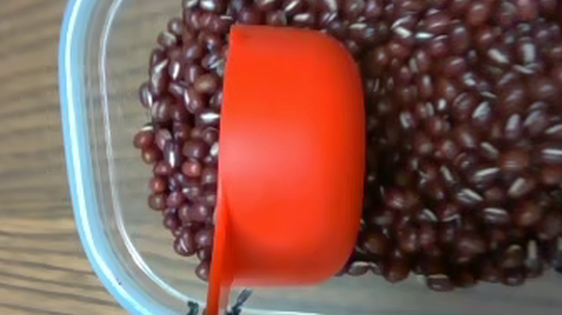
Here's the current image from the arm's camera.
Q1. Distance from point (260, 0) to point (59, 234)?
A: 14 millimetres
B: 30 millimetres
C: 147 millimetres
D: 67 millimetres
A1. C

Q2. Distance from point (379, 305) to point (417, 195)?
A: 138 millimetres
B: 65 millimetres
A2. B

Q3. Distance from point (27, 289) to point (144, 45)?
A: 128 millimetres
B: 40 millimetres
C: 72 millimetres
A3. A

Q4. Could you estimate how far point (379, 305) is from the camera?
A: 200 millimetres
B: 385 millimetres
A4. A

Q5. From where this photo was taken, how far away is point (27, 289)?
A: 66 millimetres
B: 245 millimetres
C: 127 millimetres
A5. B

Q6. Does the gap between the lens and point (417, 195) exceed 300 millimetres?
A: No
B: Yes
A6. A

Q7. depth from camera for point (59, 234)
A: 911 millimetres
B: 121 millimetres
C: 465 millimetres
D: 237 millimetres
A7. D

